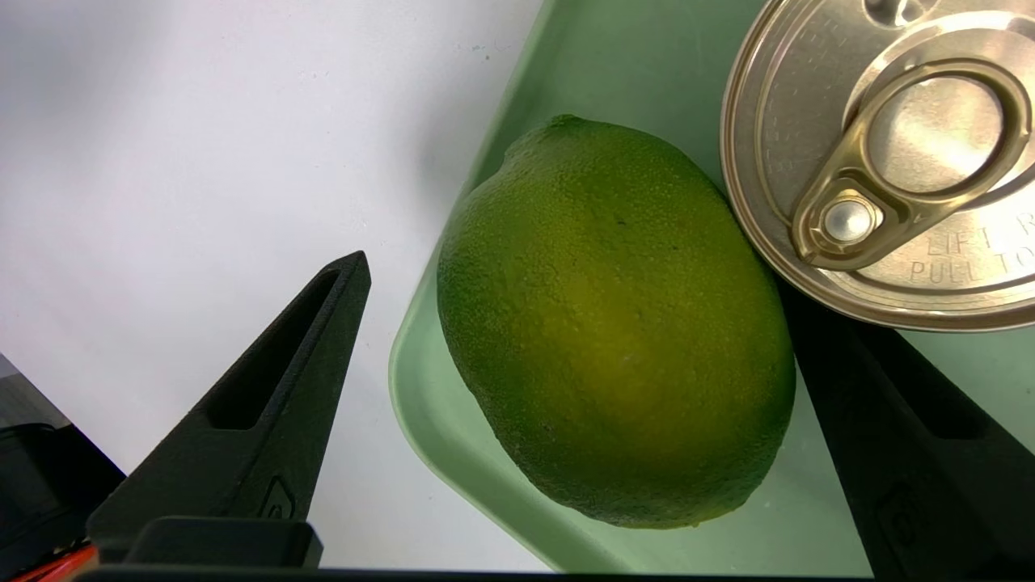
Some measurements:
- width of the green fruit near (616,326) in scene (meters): 0.051
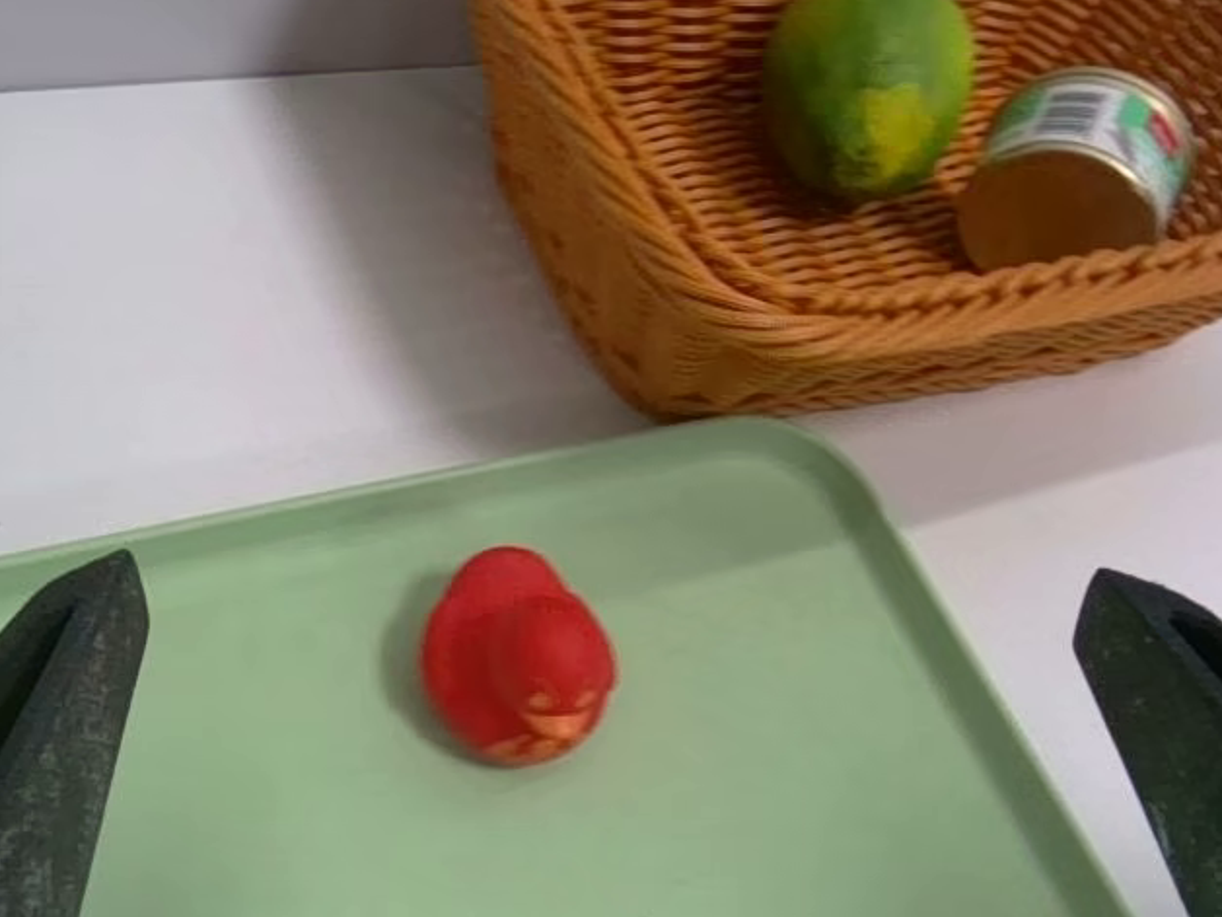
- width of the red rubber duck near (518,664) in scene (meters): 0.043
